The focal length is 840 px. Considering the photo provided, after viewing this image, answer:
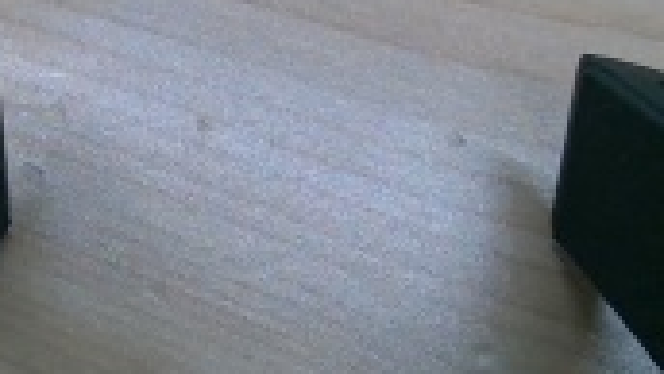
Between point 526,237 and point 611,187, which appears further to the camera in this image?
point 526,237

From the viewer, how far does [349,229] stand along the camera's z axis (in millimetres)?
105

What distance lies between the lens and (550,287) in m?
0.106

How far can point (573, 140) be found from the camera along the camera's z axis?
0.092 metres

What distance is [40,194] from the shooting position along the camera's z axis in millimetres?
101

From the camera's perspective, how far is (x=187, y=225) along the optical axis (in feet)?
0.337

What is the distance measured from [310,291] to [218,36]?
0.037 meters

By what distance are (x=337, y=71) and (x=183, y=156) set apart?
24mm

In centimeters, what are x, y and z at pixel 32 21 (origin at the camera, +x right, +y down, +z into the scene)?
(-4.1, -2.3, 11.0)

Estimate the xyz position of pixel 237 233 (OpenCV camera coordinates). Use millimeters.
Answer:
(-12, 5, 103)

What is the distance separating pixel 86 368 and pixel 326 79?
0.156 feet

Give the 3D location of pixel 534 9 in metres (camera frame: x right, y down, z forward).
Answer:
(0.028, -0.025, 0.121)

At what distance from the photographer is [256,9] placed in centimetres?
11.5

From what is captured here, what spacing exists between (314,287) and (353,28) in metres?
0.037

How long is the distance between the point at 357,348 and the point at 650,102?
42mm

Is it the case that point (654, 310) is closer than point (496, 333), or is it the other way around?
point (654, 310)

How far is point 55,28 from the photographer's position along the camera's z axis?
11.0 cm

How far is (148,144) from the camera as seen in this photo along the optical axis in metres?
0.106

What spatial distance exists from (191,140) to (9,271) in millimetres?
27

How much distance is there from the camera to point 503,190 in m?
0.110
